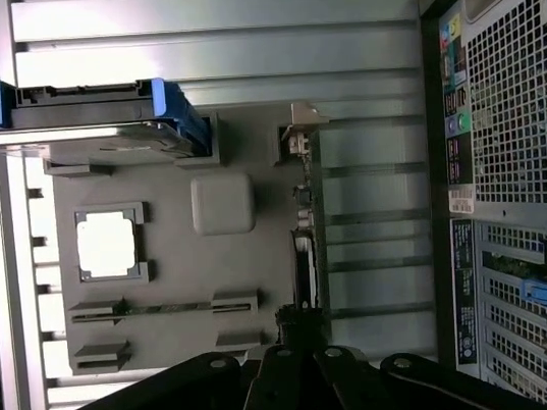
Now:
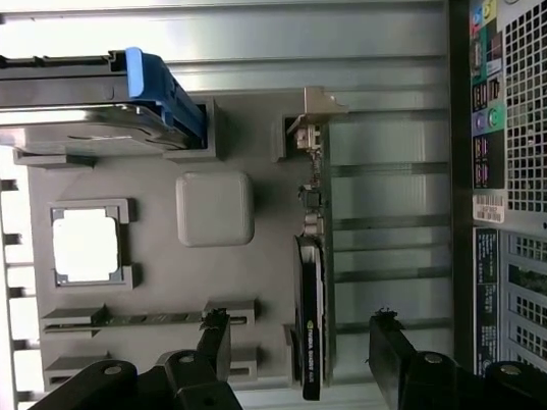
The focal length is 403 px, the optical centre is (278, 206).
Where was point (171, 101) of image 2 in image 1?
[185, 117]
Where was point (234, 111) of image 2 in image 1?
[235, 122]
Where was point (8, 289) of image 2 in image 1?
[36, 286]
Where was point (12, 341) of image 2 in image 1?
[41, 333]
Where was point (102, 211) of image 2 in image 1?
[120, 214]
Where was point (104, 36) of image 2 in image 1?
[118, 59]
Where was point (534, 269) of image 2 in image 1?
[505, 254]
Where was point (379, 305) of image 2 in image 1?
[369, 292]
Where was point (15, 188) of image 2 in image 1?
[41, 195]
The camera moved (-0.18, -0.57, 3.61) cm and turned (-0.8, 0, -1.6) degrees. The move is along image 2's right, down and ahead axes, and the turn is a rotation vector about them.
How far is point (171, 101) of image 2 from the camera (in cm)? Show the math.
Same point in image 1: (185, 117)
Lens distortion: small
Corrected for the turn = (185, 117) rotated by (0.8, 0, 1.6) degrees = (187, 109)
Shift in x = 187 − 171 = 16 px
Pixels from centre = 187 − 278 = -91 px
Depth = (focal length × move right − pixels from centre × move ahead) / shift = (403 × (-0.18) − (-91) × 3.61) / 16 = (-72.54 − (-328.51)) / 16 = 255.97 / 16 = 16.0 cm
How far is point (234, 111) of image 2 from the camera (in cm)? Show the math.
Same point in image 1: (235, 122)
Lens distortion: small
Corrected for the turn = (235, 122) rotated by (0.8, 0, 1.6) degrees = (237, 115)
Shift in y = 115 − 111 = 4 px, too small to triangulate
Depth ≈ 29.0 cm
